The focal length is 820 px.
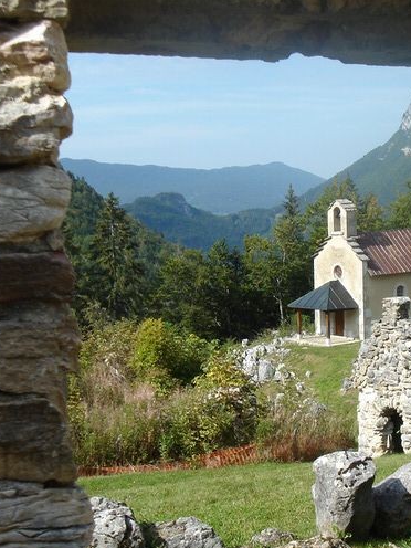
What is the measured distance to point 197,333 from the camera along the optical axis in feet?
115

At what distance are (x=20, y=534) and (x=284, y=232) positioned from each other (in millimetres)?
40943

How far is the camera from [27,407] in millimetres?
2130

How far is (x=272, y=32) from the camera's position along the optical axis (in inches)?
116

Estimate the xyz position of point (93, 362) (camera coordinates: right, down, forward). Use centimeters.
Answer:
(-228, 181, 1665)

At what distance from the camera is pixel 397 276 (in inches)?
1204

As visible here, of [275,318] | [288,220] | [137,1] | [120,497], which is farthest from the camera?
[288,220]

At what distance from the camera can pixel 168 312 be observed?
121 ft

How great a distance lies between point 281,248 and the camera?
134ft

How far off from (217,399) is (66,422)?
11852 mm

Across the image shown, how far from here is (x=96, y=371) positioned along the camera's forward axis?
15.7 m

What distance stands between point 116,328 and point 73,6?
16.7 meters

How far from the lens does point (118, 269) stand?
37500mm

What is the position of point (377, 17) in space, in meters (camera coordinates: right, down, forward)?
(0.61, -0.91, 2.93)

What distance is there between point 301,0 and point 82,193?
4987cm

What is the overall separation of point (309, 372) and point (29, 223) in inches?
822

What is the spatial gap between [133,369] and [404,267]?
1629cm

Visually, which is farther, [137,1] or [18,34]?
[137,1]

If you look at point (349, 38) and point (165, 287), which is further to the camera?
point (165, 287)

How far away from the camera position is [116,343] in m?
17.9

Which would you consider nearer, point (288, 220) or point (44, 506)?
point (44, 506)

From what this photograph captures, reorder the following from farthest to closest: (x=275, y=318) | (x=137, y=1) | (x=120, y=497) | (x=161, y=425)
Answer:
(x=275, y=318)
(x=161, y=425)
(x=120, y=497)
(x=137, y=1)

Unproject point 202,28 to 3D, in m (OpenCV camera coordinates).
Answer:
(-0.01, -0.85, 2.89)
